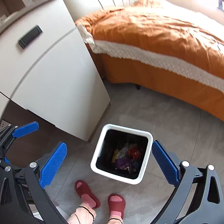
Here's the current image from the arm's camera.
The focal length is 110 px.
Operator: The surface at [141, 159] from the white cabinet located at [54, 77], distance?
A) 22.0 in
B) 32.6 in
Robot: A) 22.0 in
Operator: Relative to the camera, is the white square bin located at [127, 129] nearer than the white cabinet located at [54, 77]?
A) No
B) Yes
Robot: A) No
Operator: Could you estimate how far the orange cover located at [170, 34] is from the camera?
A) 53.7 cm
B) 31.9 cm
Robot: B) 31.9 cm
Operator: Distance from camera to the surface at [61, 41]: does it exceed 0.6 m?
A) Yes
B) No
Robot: B) No
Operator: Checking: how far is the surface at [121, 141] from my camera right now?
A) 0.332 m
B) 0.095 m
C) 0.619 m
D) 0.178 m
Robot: C) 0.619 m
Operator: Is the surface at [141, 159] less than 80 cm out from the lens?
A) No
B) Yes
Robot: B) Yes
